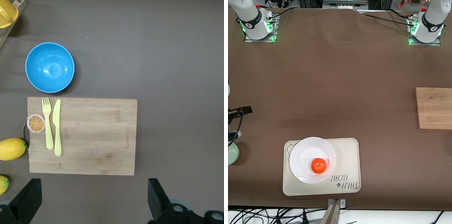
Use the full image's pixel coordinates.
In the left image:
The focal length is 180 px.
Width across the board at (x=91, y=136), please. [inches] 12.7 inches
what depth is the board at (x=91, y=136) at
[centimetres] 54.9 centimetres
